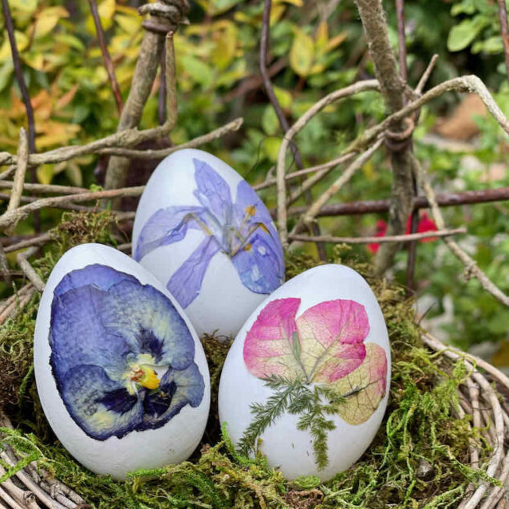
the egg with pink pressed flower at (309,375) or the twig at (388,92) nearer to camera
egg with pink pressed flower

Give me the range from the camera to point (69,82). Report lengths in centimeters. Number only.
50.4

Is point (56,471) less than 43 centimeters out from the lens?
yep

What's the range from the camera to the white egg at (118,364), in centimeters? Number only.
32.4

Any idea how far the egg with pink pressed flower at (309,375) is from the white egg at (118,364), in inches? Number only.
1.9

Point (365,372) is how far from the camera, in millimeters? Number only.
333

